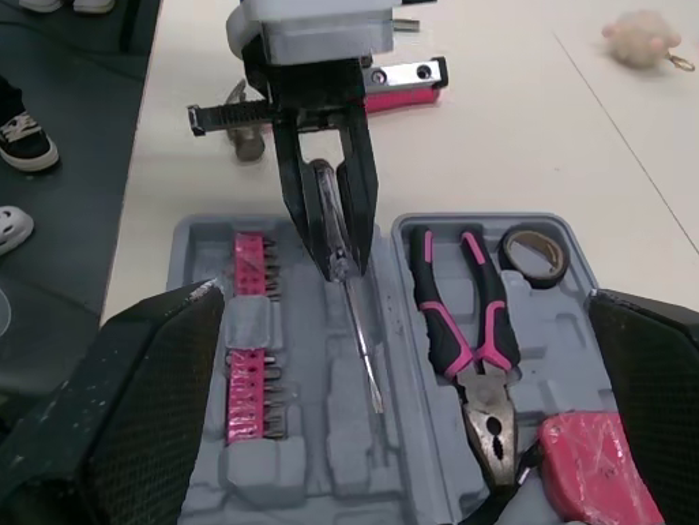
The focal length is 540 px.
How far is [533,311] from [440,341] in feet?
0.212

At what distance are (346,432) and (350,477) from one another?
2.0 centimetres

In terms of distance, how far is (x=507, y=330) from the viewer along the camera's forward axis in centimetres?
29.0

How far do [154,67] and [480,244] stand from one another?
0.316 m

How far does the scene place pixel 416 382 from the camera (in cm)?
26.5

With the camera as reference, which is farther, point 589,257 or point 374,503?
point 589,257

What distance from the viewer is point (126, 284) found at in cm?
31.2

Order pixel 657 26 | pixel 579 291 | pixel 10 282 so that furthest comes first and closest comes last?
pixel 657 26, pixel 10 282, pixel 579 291

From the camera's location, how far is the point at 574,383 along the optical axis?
28.2cm

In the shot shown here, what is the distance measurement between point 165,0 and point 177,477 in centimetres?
56.0

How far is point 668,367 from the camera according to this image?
73 millimetres

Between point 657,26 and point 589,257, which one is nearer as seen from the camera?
point 589,257

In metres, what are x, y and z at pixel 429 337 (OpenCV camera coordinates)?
(0.043, 0.041, 0.287)

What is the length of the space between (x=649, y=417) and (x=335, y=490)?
18.3 cm

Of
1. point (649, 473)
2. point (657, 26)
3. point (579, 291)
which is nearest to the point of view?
point (649, 473)

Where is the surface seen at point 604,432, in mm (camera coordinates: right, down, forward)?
(125, 83, 255)

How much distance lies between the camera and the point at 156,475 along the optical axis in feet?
0.224

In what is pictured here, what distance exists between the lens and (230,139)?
1.310 feet

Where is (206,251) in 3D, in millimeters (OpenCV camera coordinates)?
(-86, -6, 325)

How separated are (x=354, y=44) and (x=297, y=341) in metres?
0.165

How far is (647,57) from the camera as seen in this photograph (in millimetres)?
507

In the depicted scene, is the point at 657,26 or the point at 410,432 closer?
the point at 410,432

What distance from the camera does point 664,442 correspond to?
7.5cm
